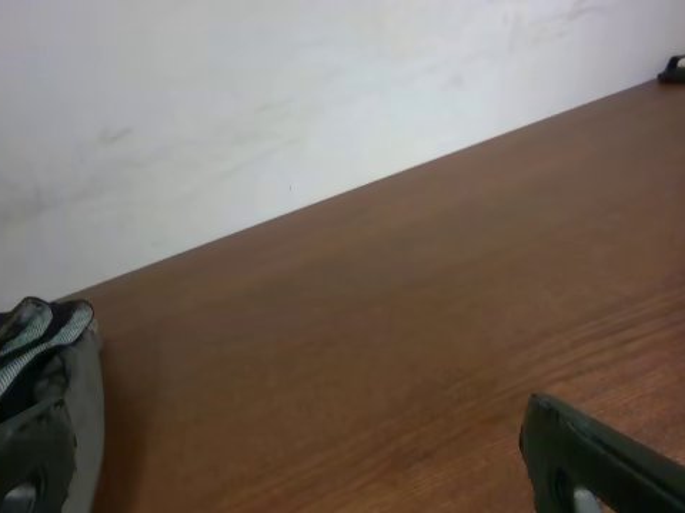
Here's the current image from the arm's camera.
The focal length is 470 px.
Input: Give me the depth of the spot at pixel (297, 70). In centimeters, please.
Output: 58.0 cm
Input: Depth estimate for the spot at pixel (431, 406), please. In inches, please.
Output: 12.3 in
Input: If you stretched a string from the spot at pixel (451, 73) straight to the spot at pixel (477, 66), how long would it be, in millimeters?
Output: 40 mm
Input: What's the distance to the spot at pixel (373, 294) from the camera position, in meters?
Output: 0.435 m
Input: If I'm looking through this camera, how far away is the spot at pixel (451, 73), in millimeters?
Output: 649 mm
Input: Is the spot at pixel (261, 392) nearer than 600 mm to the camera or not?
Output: Yes
